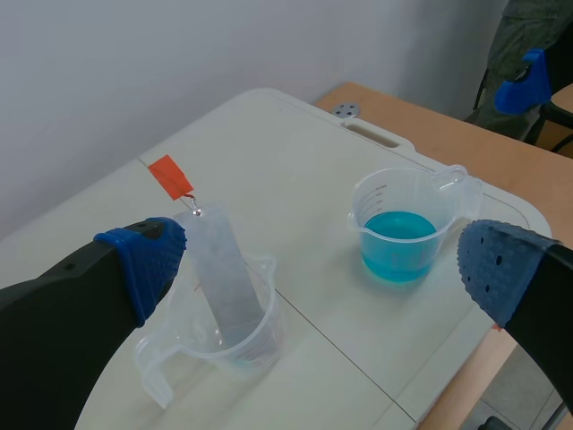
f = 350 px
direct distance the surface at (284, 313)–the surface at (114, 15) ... 580 mm
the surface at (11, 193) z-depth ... 616 mm
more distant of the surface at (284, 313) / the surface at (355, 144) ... The surface at (355, 144)
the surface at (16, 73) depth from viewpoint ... 543 mm
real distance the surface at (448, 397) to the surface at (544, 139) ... 682 mm
